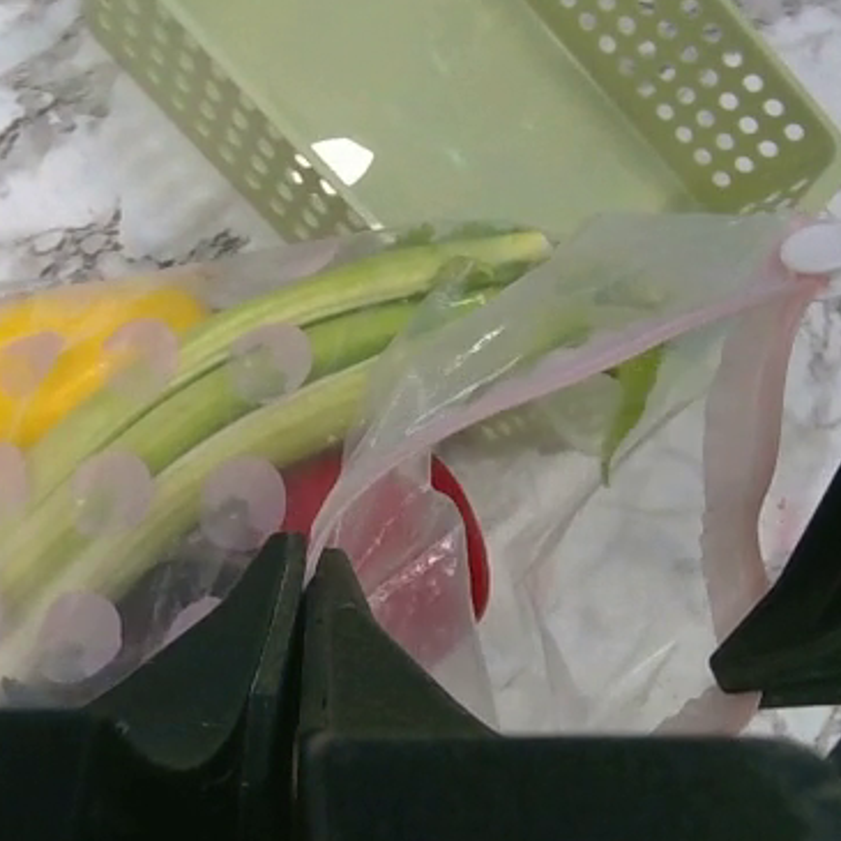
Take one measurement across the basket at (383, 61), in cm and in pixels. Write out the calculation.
Actual size ≈ 29.1 cm
Edge pixels: (125, 66), (782, 66)
Size in pixels = 782 − 125 = 657 px
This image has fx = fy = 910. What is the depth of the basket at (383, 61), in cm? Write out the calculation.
Distance from the camera = focal length × actual size ÷ size in pixels = 910 × 29.1 ÷ 657 = 40.3 cm
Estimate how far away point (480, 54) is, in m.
0.449
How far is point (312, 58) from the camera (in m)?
0.421
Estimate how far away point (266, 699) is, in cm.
8.3
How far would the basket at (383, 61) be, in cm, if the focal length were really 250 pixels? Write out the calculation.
Distance from the camera = focal length × actual size ÷ size in pixels = 250 × 29.1 ÷ 657 = 11.1 cm
